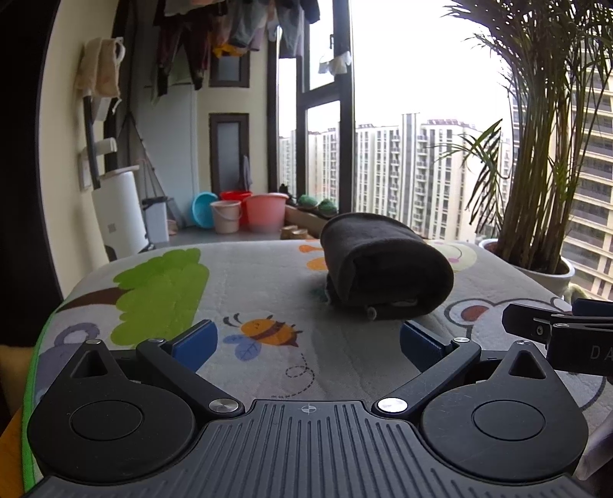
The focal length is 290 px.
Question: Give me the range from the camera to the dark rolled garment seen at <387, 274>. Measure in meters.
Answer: Approx. 0.264m.

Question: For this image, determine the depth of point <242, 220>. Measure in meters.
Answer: Approx. 2.522m.

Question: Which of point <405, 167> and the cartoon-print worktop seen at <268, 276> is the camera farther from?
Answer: Point <405, 167>.

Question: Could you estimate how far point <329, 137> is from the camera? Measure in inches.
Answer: Approx. 80.0in.

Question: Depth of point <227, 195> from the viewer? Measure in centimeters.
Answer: Approx. 261.5cm.

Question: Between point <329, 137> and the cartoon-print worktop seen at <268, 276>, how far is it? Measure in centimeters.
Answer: Approx. 191.0cm.

